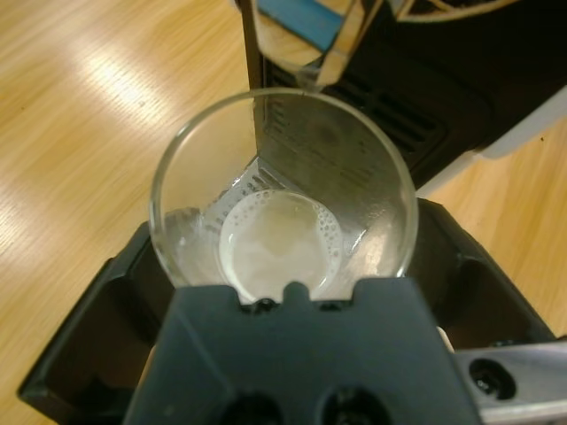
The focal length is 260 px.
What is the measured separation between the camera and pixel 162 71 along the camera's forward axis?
0.213 metres

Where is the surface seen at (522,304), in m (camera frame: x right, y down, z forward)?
(0.056, 0.018, 0.063)

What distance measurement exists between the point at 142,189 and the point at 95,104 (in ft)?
0.277

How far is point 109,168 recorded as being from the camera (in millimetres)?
183

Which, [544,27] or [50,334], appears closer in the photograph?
[544,27]

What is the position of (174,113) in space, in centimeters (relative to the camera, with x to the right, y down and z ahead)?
(-8.8, -8.9, 20.2)

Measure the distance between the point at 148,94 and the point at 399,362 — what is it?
24.2 cm

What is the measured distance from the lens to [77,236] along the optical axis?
6.58 inches

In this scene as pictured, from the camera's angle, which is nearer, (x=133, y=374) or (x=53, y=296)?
(x=133, y=374)

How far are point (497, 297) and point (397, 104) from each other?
0.199 ft

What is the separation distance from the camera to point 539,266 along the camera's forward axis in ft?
0.622

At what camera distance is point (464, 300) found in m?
0.079

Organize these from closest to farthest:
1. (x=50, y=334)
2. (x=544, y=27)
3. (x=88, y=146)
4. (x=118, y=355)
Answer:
(x=544, y=27) → (x=118, y=355) → (x=50, y=334) → (x=88, y=146)

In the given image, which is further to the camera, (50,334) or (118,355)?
(50,334)

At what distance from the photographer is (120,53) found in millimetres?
214

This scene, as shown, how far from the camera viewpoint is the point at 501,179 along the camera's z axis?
0.689 feet

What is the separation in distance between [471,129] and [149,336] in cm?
11.6

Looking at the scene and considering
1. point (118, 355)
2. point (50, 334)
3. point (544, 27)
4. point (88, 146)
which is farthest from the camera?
point (88, 146)

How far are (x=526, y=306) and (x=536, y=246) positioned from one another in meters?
0.184

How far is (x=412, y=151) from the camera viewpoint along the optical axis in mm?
93

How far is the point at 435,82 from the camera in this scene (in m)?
0.067

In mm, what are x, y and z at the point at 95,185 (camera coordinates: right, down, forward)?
(-132, -30, 179)

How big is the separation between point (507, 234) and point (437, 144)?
0.164 meters
